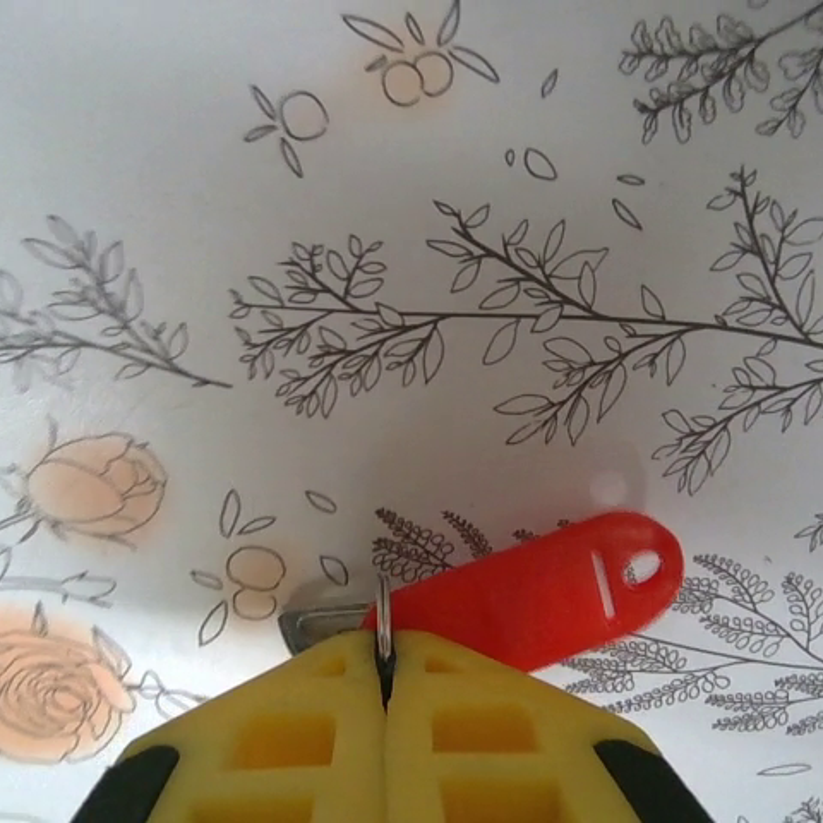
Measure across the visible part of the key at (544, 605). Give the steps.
Real span ≈ 2.1 cm
Edges: (520, 541), (564, 659)
Span in the image = √((564 − 520)² + (659 − 541)²) = 126 px
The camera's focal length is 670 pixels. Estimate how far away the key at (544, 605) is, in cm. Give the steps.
Depth = focal length × real span / span in the image = 670 × 2.1 / 126 = 11.2 cm
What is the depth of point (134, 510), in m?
0.097
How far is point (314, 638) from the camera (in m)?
0.107
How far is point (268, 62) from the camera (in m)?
0.079
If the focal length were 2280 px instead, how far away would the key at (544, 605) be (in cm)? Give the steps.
Depth = focal length × real span / span in the image = 2280 × 2.1 / 126 = 38.0 cm
